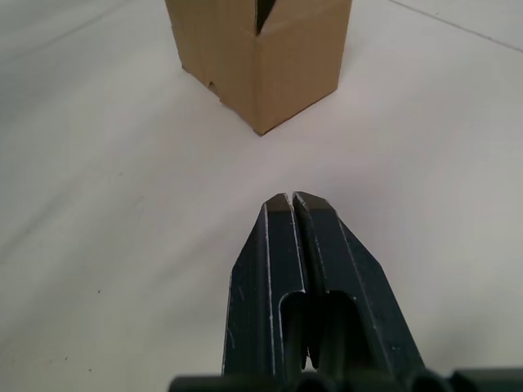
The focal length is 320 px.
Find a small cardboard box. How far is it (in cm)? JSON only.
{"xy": [267, 56], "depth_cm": 15.7}
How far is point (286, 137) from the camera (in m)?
0.193
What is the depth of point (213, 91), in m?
0.217
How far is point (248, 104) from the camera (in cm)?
18.6
